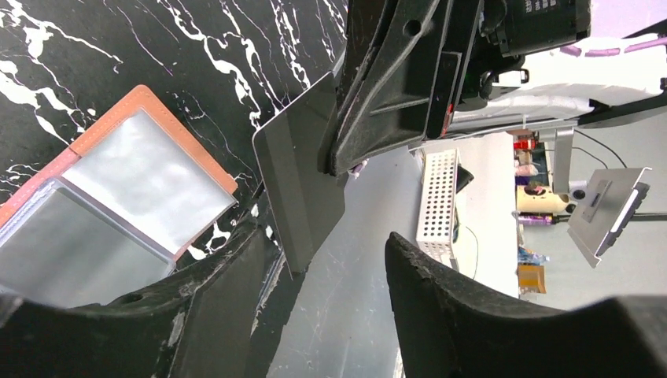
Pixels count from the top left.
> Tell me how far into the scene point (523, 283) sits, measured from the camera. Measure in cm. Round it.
Around 243 centimeters.
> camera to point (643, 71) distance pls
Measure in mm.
350 millimeters from the camera.
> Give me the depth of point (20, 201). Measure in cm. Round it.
Point (20, 201) sits about 18 centimeters away.
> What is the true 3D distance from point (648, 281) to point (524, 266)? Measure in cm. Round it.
I'd say 73 centimeters.
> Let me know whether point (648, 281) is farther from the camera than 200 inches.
No
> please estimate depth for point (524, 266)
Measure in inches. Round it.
The depth is 98 inches.
